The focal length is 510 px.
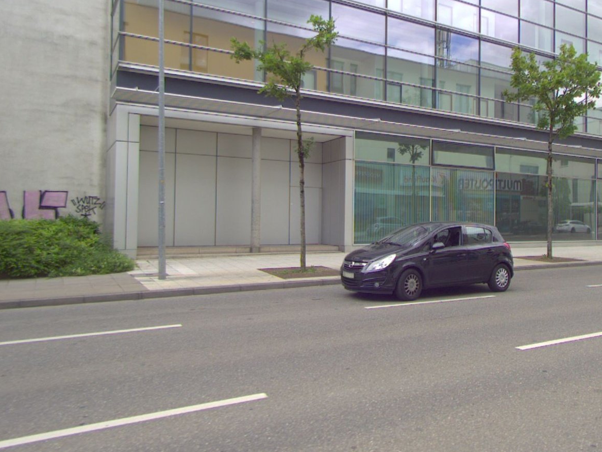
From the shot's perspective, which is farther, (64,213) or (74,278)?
(64,213)

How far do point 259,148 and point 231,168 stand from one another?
4.22 ft

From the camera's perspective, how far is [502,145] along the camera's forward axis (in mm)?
22258

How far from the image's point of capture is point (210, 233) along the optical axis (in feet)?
59.8

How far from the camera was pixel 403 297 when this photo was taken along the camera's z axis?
30.7ft

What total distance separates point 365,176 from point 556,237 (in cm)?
2549

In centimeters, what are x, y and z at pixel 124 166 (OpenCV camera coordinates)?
(-508, -165, 1521)

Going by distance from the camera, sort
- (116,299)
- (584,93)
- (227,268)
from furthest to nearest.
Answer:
(584,93) > (227,268) > (116,299)

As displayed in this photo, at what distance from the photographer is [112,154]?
15.1m

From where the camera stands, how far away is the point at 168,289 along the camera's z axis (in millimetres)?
10510

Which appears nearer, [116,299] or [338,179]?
[116,299]

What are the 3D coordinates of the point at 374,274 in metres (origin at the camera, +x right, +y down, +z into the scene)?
(1.39, 0.88, 9.43)

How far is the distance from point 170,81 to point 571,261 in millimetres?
13900

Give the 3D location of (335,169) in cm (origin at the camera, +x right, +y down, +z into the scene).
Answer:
(130, -201, 1864)

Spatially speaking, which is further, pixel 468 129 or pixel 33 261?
pixel 468 129

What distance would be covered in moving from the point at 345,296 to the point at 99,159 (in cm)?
1164

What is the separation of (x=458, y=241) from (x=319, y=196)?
33.1ft

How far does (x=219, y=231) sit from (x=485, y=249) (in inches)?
410

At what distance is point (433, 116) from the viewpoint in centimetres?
2005

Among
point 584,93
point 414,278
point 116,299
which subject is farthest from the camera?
point 584,93

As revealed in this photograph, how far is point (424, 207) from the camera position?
20.0m

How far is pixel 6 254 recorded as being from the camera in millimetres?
12036

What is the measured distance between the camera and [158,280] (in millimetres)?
11308
